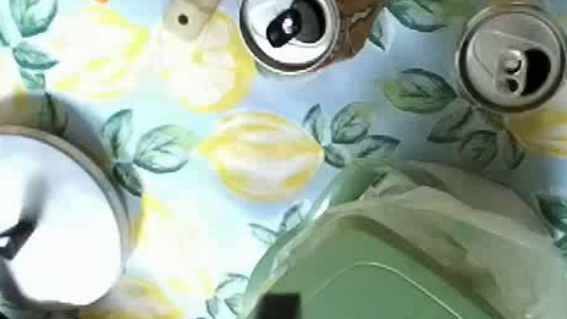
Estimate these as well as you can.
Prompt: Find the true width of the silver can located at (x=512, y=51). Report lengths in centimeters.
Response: 5.7 centimeters.

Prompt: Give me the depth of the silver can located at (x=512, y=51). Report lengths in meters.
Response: 0.437 meters.

